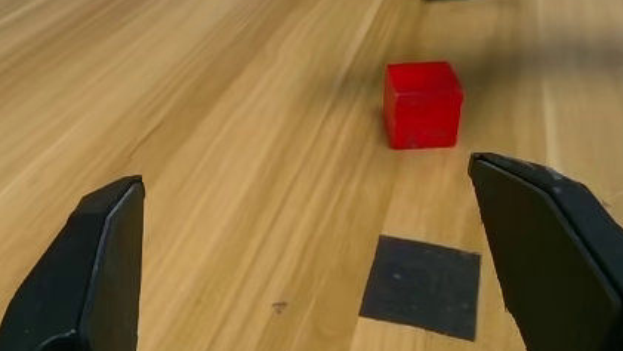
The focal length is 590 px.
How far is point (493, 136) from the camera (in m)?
0.367
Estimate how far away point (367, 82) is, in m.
0.436
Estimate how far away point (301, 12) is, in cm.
55.6
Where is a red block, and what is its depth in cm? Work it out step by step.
Position in the image: (422, 91)
Endpoints: (423, 62), (423, 147)
Size in pixels = 147 - 62 = 85 px
Physical size ≈ 5.5 cm
Depth = focal length * physical size / size in pixels = 590 * 5.5 / 85 = 38.2 cm
